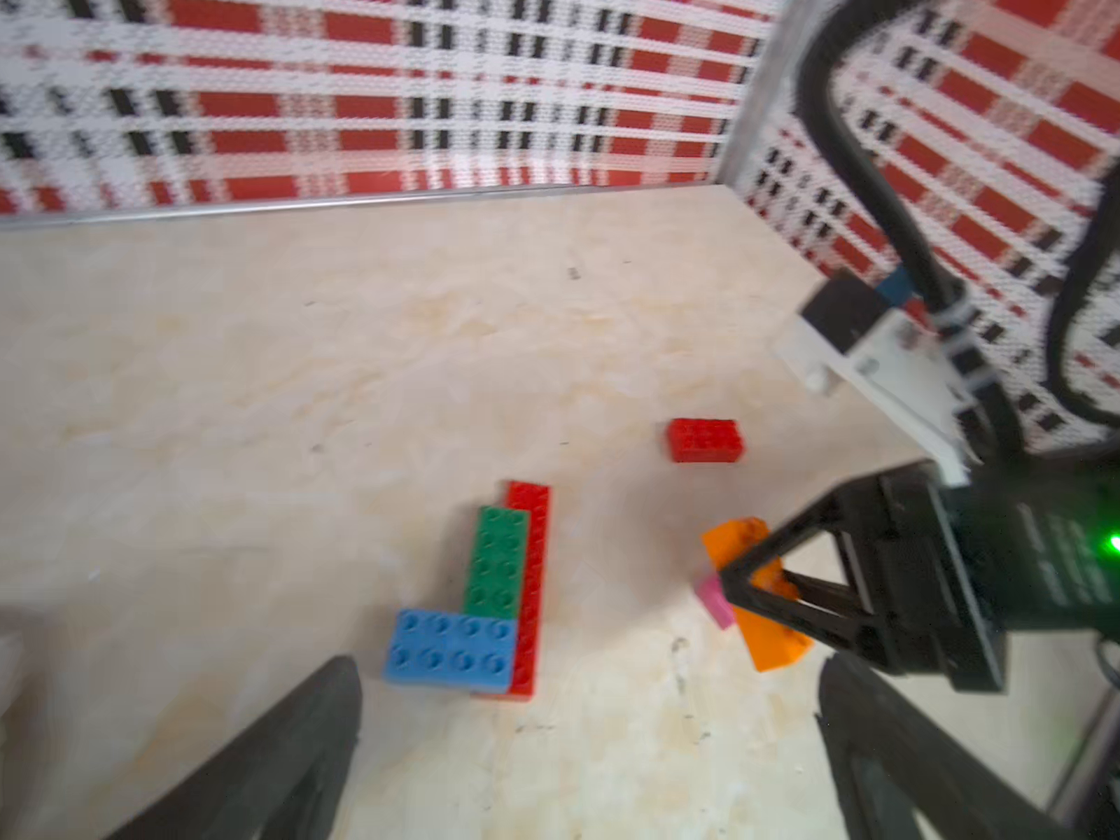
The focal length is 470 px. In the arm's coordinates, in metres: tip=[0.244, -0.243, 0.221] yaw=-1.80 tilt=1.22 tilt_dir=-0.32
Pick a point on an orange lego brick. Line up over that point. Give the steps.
Orange lego brick: pixel (775, 642)
Going straight down, the gripper lands at: (490, 798)
Offset right in the picture ≈ 0.112 m
Offset up in the picture ≈ 0.046 m
Picture right, in the arm's axes = (cos(yaw), sin(yaw)) = (cos(-1.80), sin(-1.80)) = (-0.227, -0.974)
Picture up, in the arm's axes = (-sin(yaw), cos(yaw)) = (0.974, -0.227)
Move = offset right × picture right + offset up × picture up = 0.112 × (-0.227, -0.974) + 0.046 × (0.974, -0.227) = (0.019, -0.120) m
New position = tip + move = (0.244, -0.243) + (0.019, -0.120) = (0.263, -0.363) m
Length of the move = √(0.019² + (-0.120)²) = 0.121 m
Lined up to begin with (within 0.02 m)? 0.121 ≥ 0.02, so no
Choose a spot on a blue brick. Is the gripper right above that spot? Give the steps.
Blue brick: pixel (449, 649)
Going straight down, the gripper lands at: (490, 798)
Offset right in the picture ≈ -0.032 m
Offset up in the picture ≈ 0.054 m
Picture right, in the arm's axes = (cos(yaw), sin(yaw)) = (cos(-1.80), sin(-1.80)) = (-0.227, -0.974)
Picture up, in the arm's axes = (-sin(yaw), cos(yaw)) = (0.974, -0.227)
Move = offset right × picture right + offset up × picture up = -0.032 × (-0.227, -0.974) + 0.054 × (0.974, -0.227) = (0.060, 0.019) m
New position = tip + move = (0.244, -0.243) + (0.060, 0.019) = (0.304, -0.224) m
Length of the move = √(0.060² + 0.019²) = 0.063 m
Lined up (within 0.02 m)? 0.063 ≥ 0.02, so no
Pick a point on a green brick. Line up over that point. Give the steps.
Green brick: pixel (500, 537)
Going straight down, the gripper lands at: (490, 798)
Offset right in the picture ≈ -0.014 m (measured in the arm's xy plane; from this camera angle, the point appears right of the landing spot)
Offset up in the picture ≈ 0.116 m
Picture right, in the arm's axes = (cos(yaw), sin(yaw)) = (cos(-1.80), sin(-1.80)) = (-0.227, -0.974)
Picture up, in the arm's axes = (-sin(yaw), cos(yaw)) = (0.974, -0.227)
Move = offset right × picture right + offset up × picture up = -0.014 × (-0.227, -0.974) + 0.116 × (0.974, -0.227) = (0.116, -0.013) m
New position = tip + move = (0.244, -0.243) + (0.116, -0.013) = (0.360, -0.256) m
Length of the move = √(0.116² + (-0.013)²) = 0.117 m
Lined up to begin with (within 0.02 m)? 0.117 ≥ 0.02, so no
